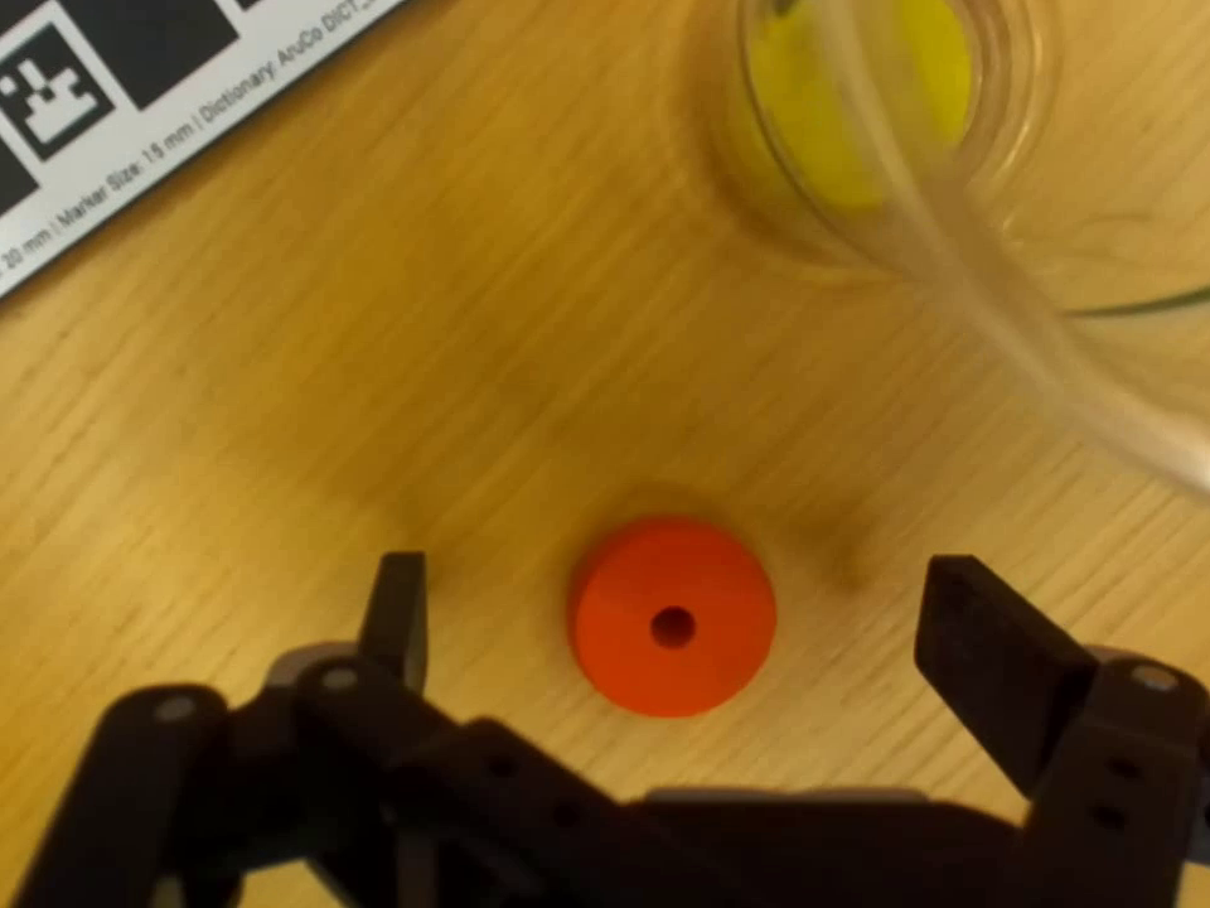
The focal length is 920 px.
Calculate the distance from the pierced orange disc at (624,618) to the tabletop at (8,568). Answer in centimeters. 11.2 centimeters
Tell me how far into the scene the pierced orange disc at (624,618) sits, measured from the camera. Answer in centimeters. 16.3 centimeters
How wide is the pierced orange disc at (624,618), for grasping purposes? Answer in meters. 0.037 meters
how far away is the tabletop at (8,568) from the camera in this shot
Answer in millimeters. 169 millimeters
